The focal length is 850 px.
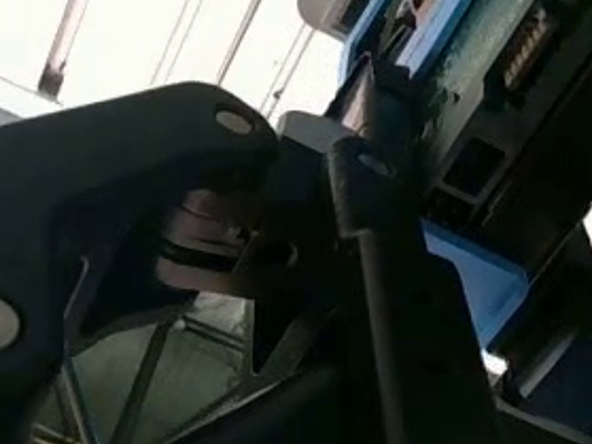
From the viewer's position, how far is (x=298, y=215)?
11.2 cm

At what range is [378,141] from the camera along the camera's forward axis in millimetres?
124

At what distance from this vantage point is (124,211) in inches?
3.71

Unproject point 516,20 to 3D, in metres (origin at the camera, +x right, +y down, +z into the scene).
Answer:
(0.031, -0.028, 0.115)

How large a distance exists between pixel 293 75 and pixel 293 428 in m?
0.27

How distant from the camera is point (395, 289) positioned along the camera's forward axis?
9.0 cm

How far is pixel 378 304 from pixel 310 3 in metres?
0.24

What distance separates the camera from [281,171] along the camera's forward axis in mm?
114

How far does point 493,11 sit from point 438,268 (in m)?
0.05

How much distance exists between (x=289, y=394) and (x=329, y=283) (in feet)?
0.07

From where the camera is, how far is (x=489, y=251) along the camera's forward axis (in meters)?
0.12

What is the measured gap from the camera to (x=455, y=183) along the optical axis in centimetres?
12.1

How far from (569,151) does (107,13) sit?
0.26 metres

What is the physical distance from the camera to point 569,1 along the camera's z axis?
0.350 feet

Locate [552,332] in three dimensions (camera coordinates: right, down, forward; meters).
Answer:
(0.038, 0.016, 0.121)

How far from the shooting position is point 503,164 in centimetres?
11.7

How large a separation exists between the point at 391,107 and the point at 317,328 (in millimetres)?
54

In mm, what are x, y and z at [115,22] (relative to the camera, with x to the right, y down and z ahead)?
(-69, -78, 336)
